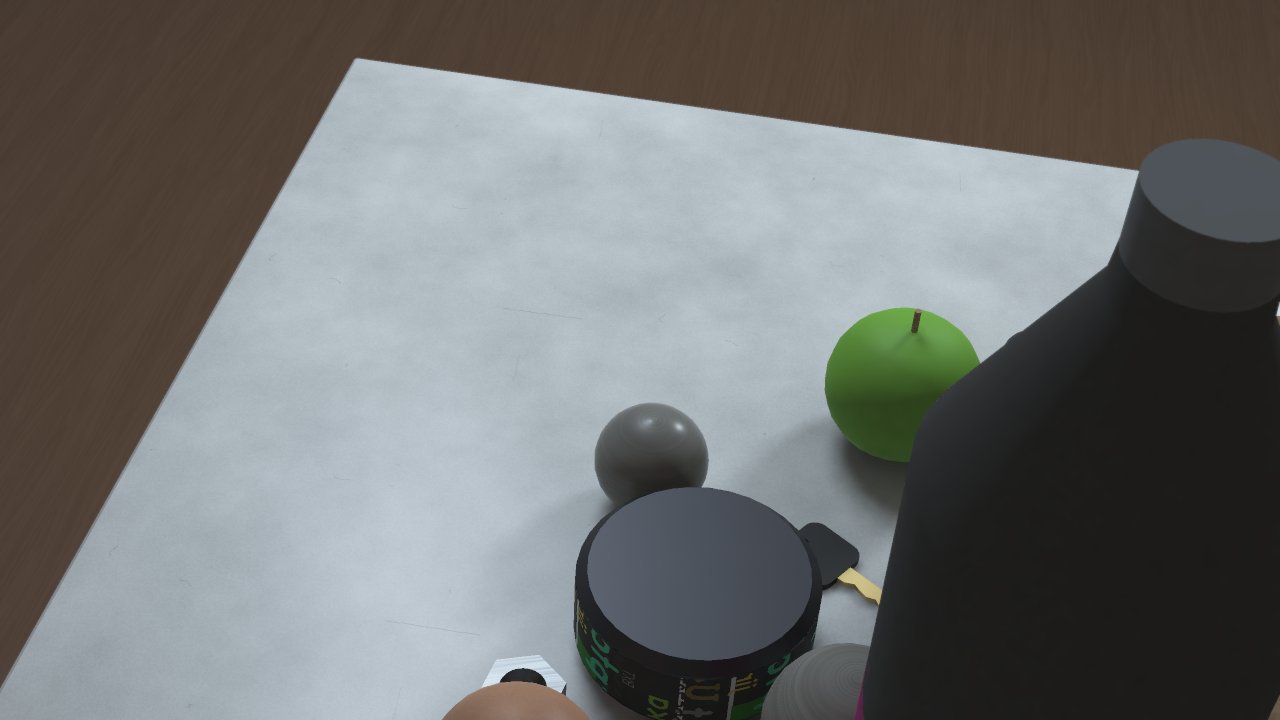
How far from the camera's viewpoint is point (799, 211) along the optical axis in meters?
0.81

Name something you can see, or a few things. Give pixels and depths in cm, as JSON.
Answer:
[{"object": "ball", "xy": [649, 452], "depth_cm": 63.7}]

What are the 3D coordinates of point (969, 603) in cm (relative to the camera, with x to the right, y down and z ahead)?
(6.5, 4.8, 34.7)

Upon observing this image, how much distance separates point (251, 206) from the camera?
5.790ft

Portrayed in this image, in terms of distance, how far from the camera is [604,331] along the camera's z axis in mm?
741

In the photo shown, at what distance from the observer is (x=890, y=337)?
0.66 meters

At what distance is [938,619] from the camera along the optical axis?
0.36 meters

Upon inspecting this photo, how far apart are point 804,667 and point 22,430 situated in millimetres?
1134

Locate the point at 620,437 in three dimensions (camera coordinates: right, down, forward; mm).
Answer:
(-7, 28, 642)

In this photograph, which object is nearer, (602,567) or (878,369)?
(602,567)

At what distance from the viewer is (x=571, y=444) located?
692 mm

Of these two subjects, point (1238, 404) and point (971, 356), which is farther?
point (971, 356)

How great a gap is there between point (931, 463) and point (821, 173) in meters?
0.48

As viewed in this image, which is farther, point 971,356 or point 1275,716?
point 971,356

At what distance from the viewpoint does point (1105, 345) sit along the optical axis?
324 millimetres

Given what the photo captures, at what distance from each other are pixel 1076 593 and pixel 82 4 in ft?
6.22

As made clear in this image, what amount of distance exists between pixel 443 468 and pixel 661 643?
0.14 m

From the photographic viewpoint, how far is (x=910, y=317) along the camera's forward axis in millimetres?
672
